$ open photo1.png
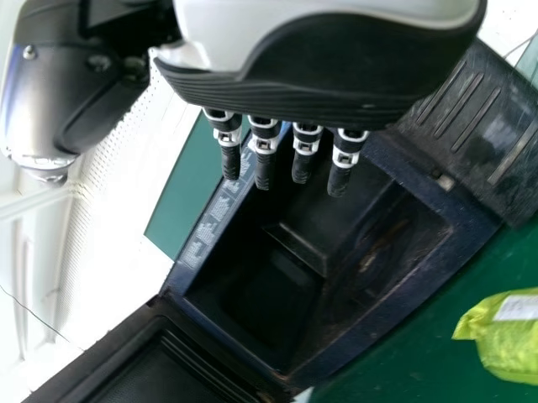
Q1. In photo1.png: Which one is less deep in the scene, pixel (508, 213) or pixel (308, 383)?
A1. pixel (508, 213)

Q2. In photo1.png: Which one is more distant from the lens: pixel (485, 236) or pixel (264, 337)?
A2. pixel (264, 337)

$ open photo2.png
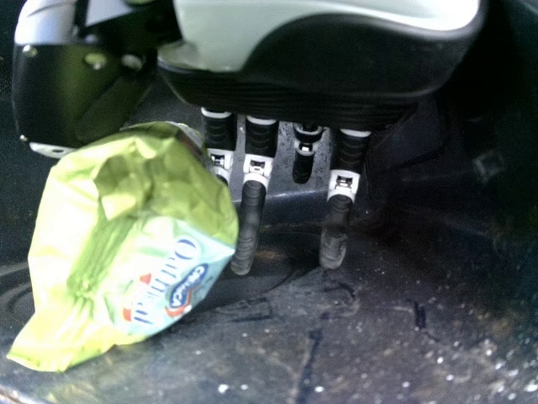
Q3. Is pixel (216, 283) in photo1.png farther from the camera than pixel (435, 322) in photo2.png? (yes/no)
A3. yes

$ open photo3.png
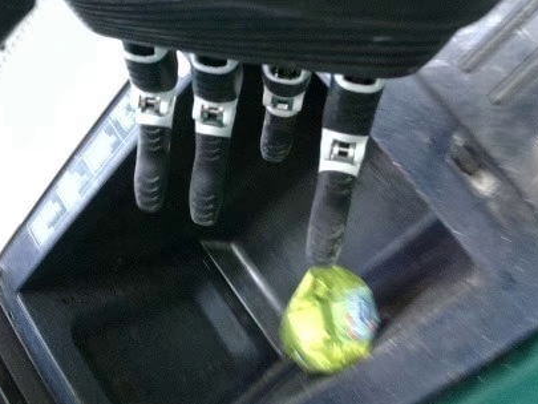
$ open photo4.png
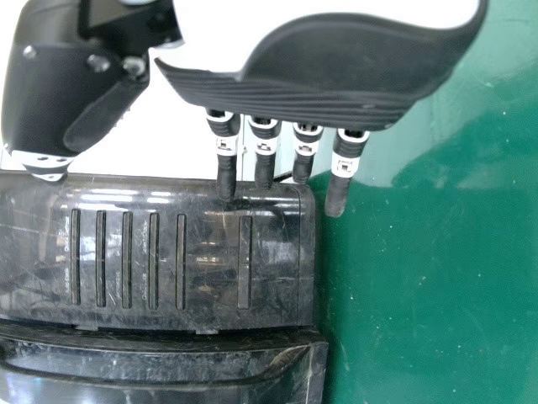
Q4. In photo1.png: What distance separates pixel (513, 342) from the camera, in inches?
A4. 4.7 in

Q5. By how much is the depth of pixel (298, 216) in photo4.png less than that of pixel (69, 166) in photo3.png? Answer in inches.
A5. 4.6 in

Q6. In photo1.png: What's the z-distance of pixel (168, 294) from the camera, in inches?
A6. 14.6 in

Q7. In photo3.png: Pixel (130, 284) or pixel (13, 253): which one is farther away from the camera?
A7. pixel (130, 284)

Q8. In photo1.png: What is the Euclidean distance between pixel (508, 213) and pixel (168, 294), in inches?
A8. 14.9 in

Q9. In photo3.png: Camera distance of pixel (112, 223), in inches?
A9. 14.3 in

